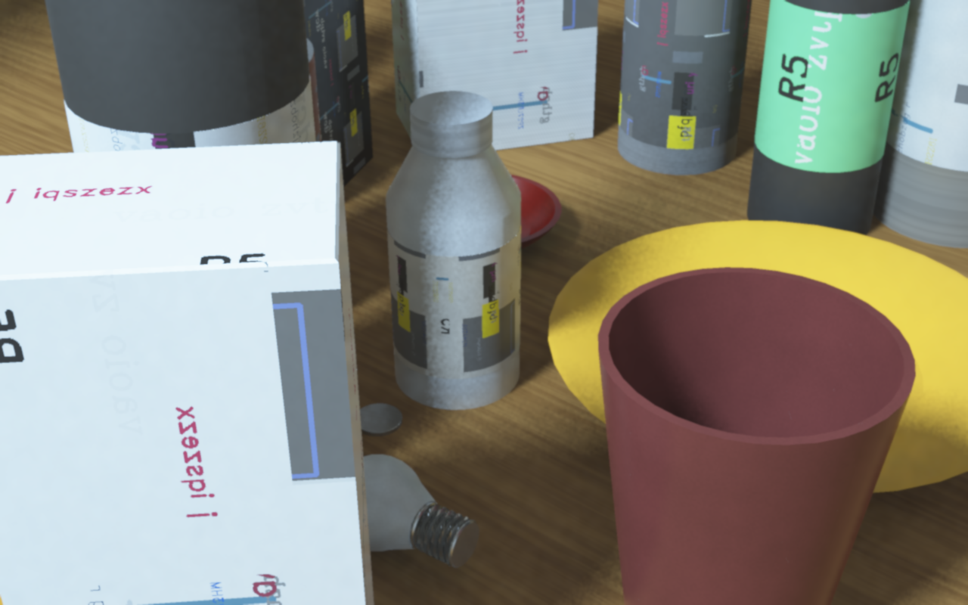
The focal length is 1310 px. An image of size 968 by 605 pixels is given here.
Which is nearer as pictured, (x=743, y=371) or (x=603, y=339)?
(x=603, y=339)

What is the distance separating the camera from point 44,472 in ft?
1.009

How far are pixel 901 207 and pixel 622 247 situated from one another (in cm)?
14.5

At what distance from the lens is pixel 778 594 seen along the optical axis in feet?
1.203

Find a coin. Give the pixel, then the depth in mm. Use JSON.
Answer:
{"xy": [380, 420], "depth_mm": 507}

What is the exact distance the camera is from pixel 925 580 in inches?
17.09

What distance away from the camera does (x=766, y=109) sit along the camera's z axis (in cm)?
60.5

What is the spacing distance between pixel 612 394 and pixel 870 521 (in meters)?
0.153

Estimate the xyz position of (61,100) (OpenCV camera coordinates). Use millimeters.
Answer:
(-250, -119, 773)

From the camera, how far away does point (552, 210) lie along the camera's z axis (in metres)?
0.625

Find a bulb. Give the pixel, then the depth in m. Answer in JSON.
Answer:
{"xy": [413, 515], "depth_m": 0.428}

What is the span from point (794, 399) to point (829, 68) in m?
0.217

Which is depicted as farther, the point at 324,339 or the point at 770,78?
the point at 770,78

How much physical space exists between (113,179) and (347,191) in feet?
1.170

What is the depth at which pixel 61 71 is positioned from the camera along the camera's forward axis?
390 mm

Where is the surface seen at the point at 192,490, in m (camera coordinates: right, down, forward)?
(-0.070, 0.045, 0.314)

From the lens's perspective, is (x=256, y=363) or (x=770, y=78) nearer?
(x=256, y=363)

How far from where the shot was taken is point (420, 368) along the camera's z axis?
50.9 cm

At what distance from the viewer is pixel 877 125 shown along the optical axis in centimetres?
59.3
